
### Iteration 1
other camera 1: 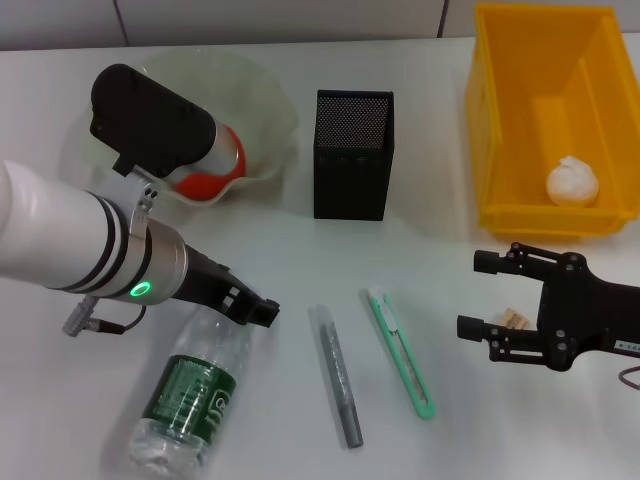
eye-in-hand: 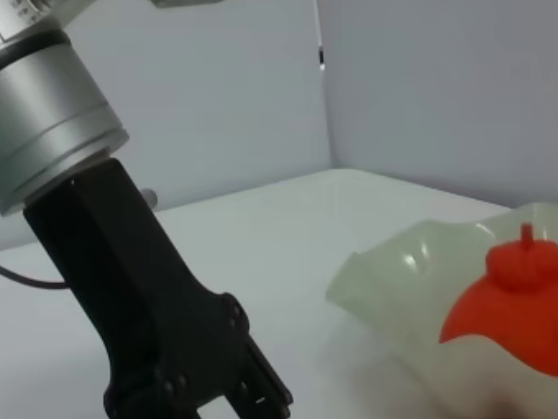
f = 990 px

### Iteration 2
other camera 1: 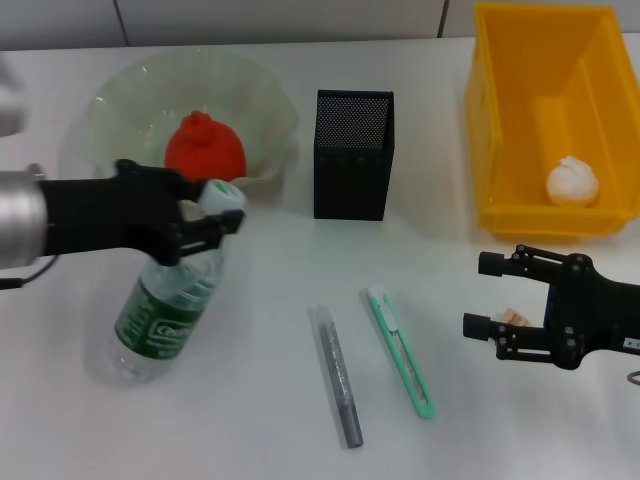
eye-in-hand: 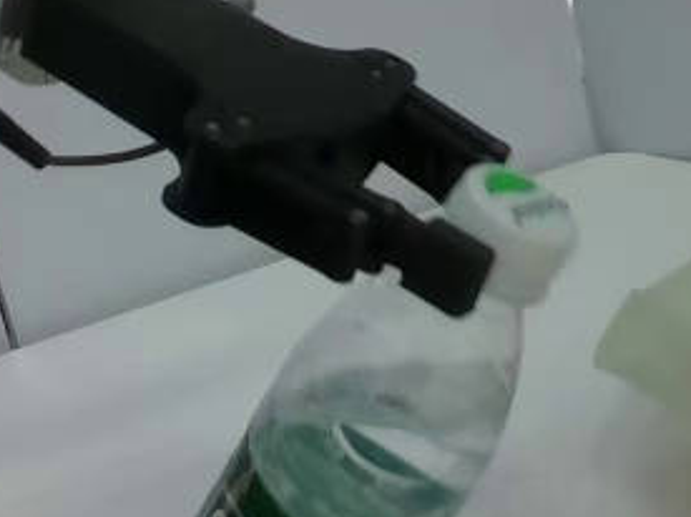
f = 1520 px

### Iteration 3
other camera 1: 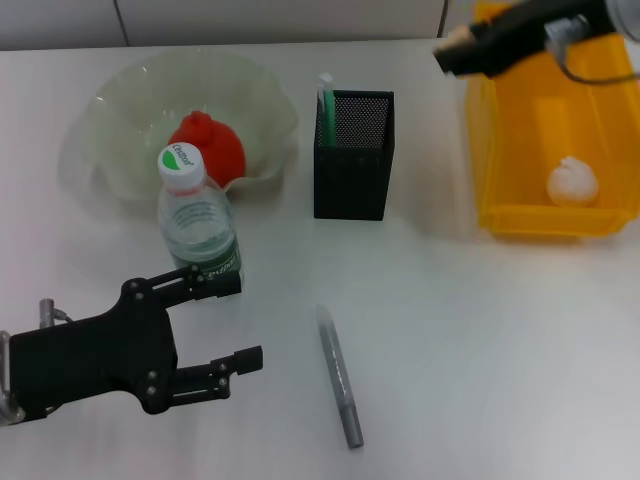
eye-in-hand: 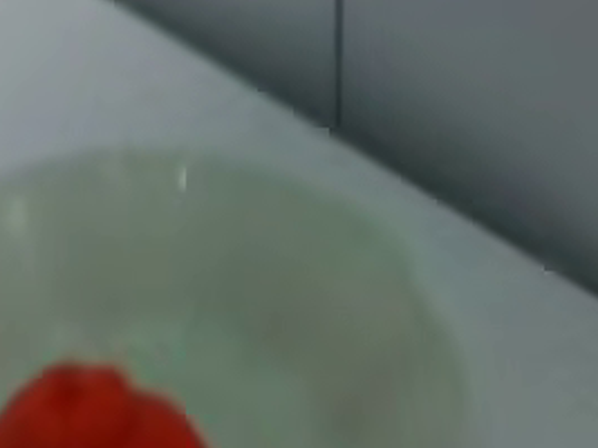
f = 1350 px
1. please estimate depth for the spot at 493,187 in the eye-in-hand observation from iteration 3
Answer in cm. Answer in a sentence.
The spot at 493,187 in the eye-in-hand observation from iteration 3 sits 55.3 cm from the camera.
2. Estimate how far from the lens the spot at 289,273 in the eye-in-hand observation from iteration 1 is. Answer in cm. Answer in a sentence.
The camera sees the spot at 289,273 in the eye-in-hand observation from iteration 1 at a depth of 71.8 cm.
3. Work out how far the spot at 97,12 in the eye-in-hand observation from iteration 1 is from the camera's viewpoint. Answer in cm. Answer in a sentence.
The spot at 97,12 in the eye-in-hand observation from iteration 1 is at a depth of 87.0 cm.
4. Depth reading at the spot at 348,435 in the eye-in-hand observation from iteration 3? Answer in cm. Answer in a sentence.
The camera sees the spot at 348,435 in the eye-in-hand observation from iteration 3 at a depth of 46.2 cm.
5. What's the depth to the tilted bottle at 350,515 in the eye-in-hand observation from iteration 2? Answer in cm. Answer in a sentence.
The distance from the camera to the tilted bottle at 350,515 in the eye-in-hand observation from iteration 2 is 38.9 cm.
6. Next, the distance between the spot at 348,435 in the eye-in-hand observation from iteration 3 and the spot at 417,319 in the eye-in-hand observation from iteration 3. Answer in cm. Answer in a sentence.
Between the spot at 348,435 in the eye-in-hand observation from iteration 3 and the spot at 417,319 in the eye-in-hand observation from iteration 3, the distance is 4.8 cm.
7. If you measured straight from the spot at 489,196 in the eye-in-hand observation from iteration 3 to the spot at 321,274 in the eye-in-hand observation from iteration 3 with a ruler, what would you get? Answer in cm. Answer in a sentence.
Taking depth into account, the spot at 489,196 in the eye-in-hand observation from iteration 3 and the spot at 321,274 in the eye-in-hand observation from iteration 3 are 10.7 cm apart.
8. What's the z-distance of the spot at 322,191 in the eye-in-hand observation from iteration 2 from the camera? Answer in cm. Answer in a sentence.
The distance between the lens and the spot at 322,191 in the eye-in-hand observation from iteration 2 is 35.3 cm.
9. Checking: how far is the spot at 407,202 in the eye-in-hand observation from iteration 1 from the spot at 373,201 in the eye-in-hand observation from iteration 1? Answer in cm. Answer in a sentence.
The actual distance between the spot at 407,202 in the eye-in-hand observation from iteration 1 and the spot at 373,201 in the eye-in-hand observation from iteration 1 is close to 3.3 cm.
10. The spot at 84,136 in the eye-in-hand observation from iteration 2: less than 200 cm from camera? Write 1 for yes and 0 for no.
1
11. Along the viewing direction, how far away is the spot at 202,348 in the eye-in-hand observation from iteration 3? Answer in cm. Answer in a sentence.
The spot at 202,348 in the eye-in-hand observation from iteration 3 has a depth from the camera of 49.3 cm.
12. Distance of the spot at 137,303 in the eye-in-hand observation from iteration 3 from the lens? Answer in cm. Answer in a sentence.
From where the picture was taken, the spot at 137,303 in the eye-in-hand observation from iteration 3 is about 50.0 cm away.
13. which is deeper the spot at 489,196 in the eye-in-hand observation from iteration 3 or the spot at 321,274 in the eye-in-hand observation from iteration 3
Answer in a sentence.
Out of the spot at 489,196 in the eye-in-hand observation from iteration 3 and the spot at 321,274 in the eye-in-hand observation from iteration 3, the one further from the camera is the spot at 489,196 in the eye-in-hand observation from iteration 3.
